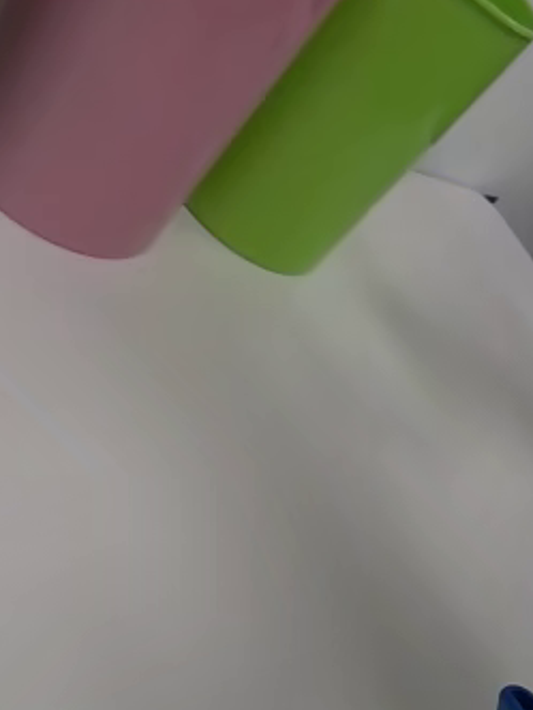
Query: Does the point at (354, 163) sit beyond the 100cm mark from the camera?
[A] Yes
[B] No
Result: [B]
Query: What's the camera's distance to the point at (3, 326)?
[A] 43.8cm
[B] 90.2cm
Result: [A]
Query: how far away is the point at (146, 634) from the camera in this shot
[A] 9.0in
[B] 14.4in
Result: [B]
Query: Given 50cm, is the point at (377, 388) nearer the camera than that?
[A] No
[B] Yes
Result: [A]
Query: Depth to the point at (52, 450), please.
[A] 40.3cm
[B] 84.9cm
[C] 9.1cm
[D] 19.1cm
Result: [A]
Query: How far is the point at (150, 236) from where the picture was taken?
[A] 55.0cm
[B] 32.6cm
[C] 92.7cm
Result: [A]
